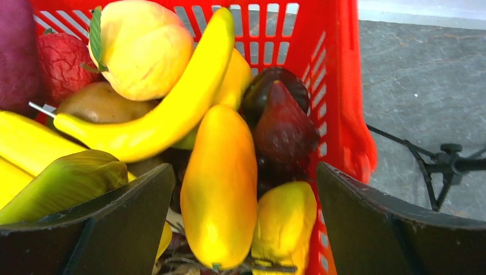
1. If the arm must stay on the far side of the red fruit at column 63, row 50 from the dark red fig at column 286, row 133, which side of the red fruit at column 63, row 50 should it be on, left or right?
left
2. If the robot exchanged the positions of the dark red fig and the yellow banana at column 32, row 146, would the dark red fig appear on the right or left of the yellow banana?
left
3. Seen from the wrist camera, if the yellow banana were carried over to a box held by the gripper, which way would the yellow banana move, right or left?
right
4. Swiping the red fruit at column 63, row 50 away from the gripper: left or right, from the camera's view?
left
